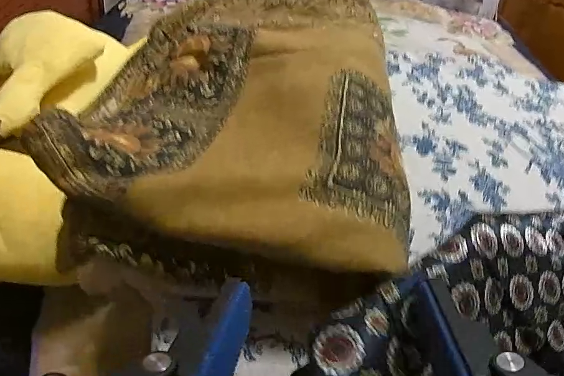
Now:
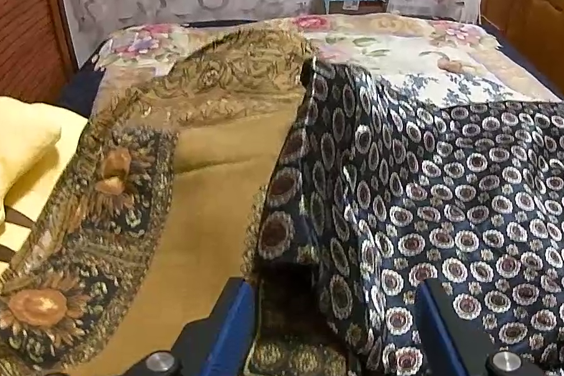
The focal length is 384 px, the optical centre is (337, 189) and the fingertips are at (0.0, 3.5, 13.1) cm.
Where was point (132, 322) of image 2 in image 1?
[210, 160]
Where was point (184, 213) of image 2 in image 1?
[264, 85]
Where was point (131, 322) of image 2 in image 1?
[208, 160]
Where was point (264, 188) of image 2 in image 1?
[340, 71]
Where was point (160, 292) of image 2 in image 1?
[236, 142]
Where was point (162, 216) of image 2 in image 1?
[236, 90]
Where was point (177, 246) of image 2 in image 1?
[256, 108]
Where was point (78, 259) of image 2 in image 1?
[151, 115]
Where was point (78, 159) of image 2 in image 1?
[148, 47]
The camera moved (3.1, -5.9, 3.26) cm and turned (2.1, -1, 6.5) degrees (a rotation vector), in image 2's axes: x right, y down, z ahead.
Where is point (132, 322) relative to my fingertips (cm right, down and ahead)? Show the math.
Same point in image 1: (210, 160)
Lens distortion: too large to triangulate
Depth by eye ≈ 13.7 cm
Right of the camera ≈ -8.6 cm
Down from the camera ≈ 5.6 cm
Offset = (right, down, depth) - fingertips = (-8.6, 5.6, 13.7) - (0.0, 3.5, 13.1) = (-8.6, 2.1, 0.6) cm
Between the fingers? no
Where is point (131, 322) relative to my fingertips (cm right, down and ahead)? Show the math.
Same point in image 1: (208, 160)
Lens distortion: too large to triangulate
Depth by eye ≈ 13.7 cm
Right of the camera ≈ -8.6 cm
Down from the camera ≈ 5.6 cm
Offset = (right, down, depth) - fingertips = (-8.6, 5.6, 13.7) - (0.0, 3.5, 13.1) = (-8.6, 2.1, 0.6) cm
Between the fingers? no
